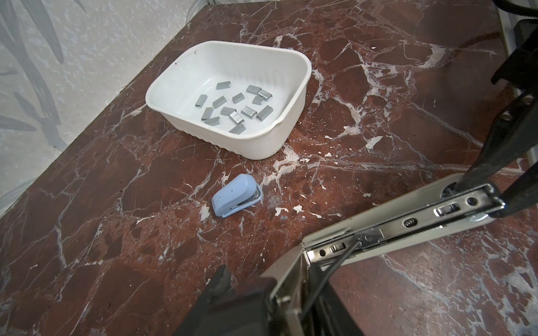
To reach the light blue stapler, the hand has to go left.
To line up on the white tray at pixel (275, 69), the camera view shows the gripper should go up.
For the fingertips to be even with the white tray, the arm must advance 11.1 in.
To bring the tool in line with the white tray, nudge it right.
Only counting the approach direction, the light blue stapler is forward of the fingertip plane by 4.7 in.
